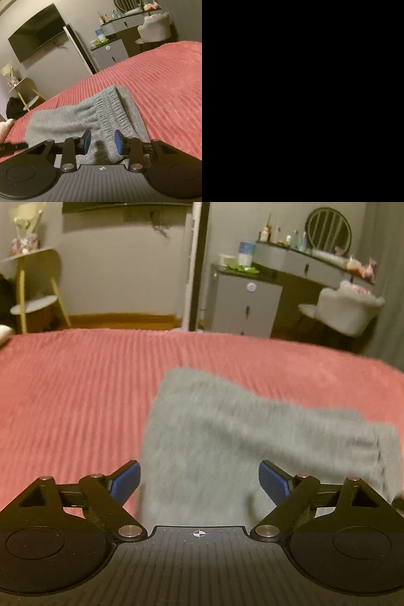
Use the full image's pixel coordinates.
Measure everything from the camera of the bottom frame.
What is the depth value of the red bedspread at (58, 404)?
0.31 m
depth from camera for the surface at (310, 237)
1.29 m
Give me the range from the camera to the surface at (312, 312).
1.30 m
